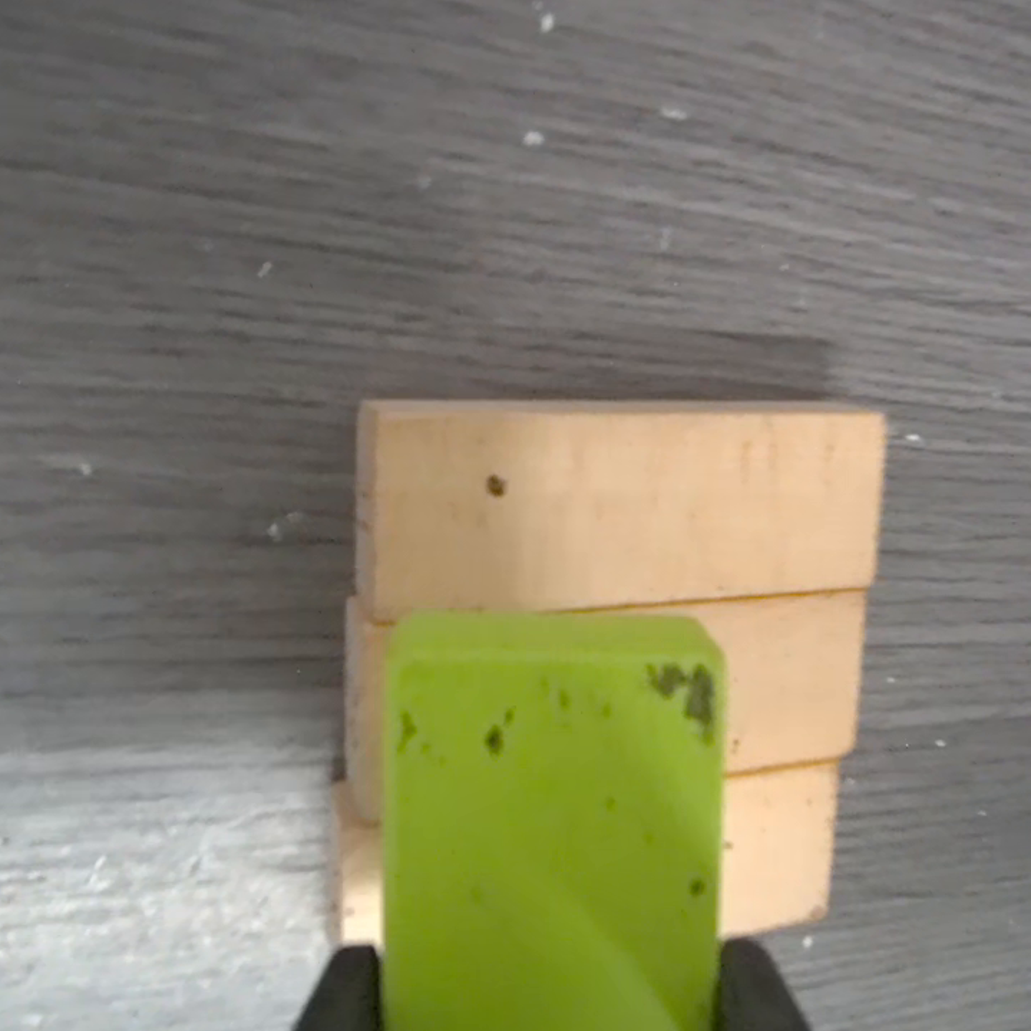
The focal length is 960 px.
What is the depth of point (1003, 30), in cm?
15.5
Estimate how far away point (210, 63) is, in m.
0.117
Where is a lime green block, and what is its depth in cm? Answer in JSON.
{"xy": [547, 717], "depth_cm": 7.9}
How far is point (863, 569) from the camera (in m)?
0.142
